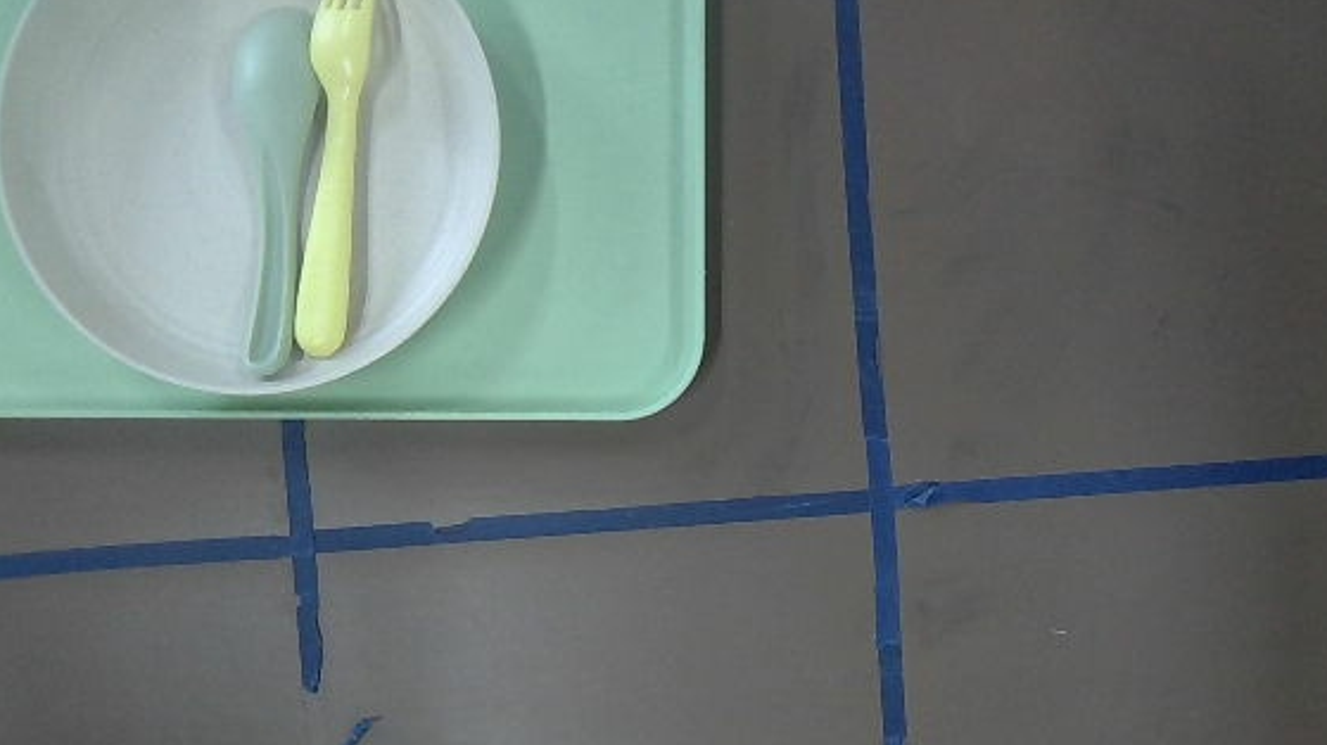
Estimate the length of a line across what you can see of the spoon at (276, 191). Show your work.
Physical span ≈ 14.9 cm
Opposite edges: (276, 10), (276, 371)
Span in the image = 371 − 10 = 361 px
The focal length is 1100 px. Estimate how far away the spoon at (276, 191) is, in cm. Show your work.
Distance from the camera = focal length × physical span / span in the image = 1100 × 14.9 / 361 = 45.4 cm
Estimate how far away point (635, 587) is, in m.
0.472
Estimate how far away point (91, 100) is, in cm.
45.4
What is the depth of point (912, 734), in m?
0.479
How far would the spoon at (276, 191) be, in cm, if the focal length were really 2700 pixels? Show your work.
Distance from the camera = focal length × physical span / span in the image = 2700 × 14.9 / 361 = 111.4 cm
